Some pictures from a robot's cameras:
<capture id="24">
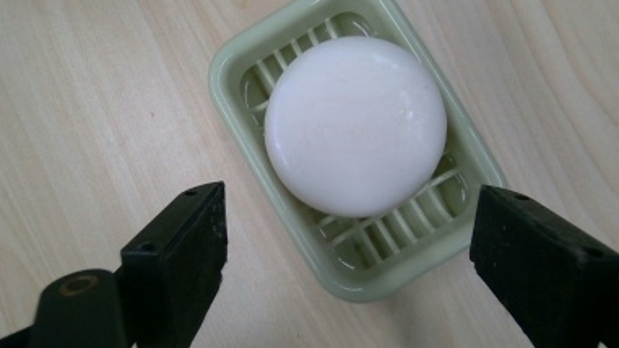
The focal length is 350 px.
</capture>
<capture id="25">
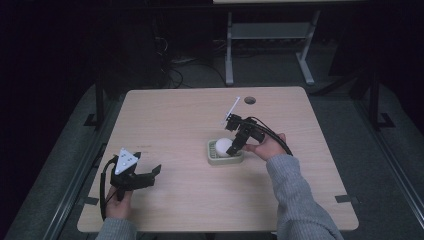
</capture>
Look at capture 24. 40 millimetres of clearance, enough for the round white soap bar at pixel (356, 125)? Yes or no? no
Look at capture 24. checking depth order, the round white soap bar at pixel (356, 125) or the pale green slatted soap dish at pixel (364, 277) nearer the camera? the round white soap bar
